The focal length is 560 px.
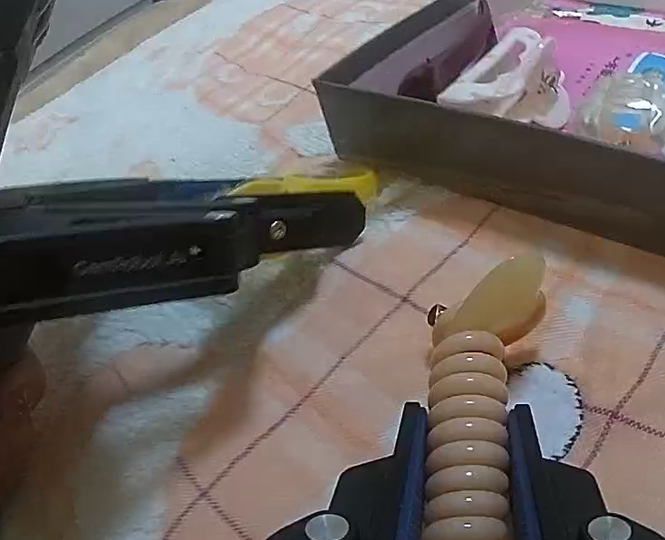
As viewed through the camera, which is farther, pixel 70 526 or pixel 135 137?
pixel 135 137

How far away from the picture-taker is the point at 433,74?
0.734ft

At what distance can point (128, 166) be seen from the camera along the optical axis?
0.984ft

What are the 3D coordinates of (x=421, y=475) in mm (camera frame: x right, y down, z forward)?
(15, 36, 93)

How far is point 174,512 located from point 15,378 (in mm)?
62

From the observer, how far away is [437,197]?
0.682 feet

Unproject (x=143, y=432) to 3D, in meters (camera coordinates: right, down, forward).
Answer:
(-0.061, 0.049, 0.162)

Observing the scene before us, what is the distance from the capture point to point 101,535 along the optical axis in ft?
0.461

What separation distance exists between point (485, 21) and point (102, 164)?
0.764ft

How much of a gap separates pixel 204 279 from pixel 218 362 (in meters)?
0.054

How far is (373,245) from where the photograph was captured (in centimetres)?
19.3

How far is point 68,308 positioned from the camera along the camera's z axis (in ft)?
0.374

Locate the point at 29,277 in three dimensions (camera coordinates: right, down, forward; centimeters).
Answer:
(-6.7, 0.1, 10.8)

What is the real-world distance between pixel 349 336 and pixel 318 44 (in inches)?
10.13

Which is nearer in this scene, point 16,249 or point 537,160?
point 16,249

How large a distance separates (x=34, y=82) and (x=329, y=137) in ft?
3.648

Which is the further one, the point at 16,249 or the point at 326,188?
the point at 326,188

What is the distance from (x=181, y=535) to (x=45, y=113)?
40.7cm

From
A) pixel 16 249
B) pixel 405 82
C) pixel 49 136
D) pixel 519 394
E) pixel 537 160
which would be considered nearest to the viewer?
pixel 16 249

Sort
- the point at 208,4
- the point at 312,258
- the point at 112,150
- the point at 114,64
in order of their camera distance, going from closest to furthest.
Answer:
the point at 312,258 → the point at 112,150 → the point at 114,64 → the point at 208,4

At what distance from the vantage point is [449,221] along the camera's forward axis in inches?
7.70

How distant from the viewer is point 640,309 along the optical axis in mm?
144

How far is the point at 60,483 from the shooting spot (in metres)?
0.158
